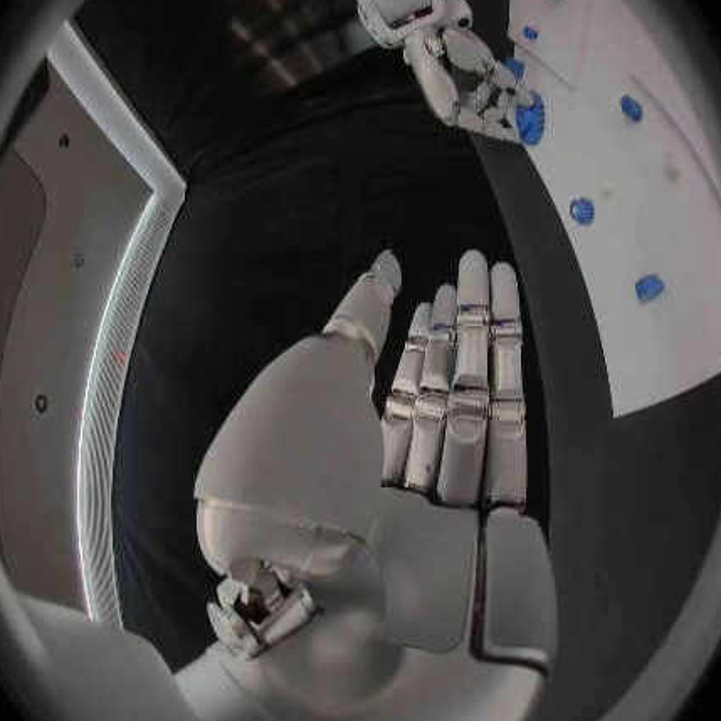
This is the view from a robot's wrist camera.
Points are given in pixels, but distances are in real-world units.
Question: Measure pixel [259, 115] to pixel [271, 205], straight line.
Answer: About 84.4 centimeters, straight-line.

Question: Pixel [294, 294] closer than pixel [283, 120]?
Answer: yes

Question: what is the distance from camera to pixel [271, 205] minus the distance to pixel [273, 286]
Answer: Approximately 14.9 centimeters.

Question: How far away does pixel [210, 197] sit from the point where this was shot?
Answer: The camera is 107.6 centimeters from pixel [210, 197].

Question: Is pixel [259, 115] farther from the camera than pixel [345, 244]?
Answer: yes

Question: For the log: distance between pixel [283, 120] and pixel [210, 197]?
Answer: It's about 63.6 centimeters.

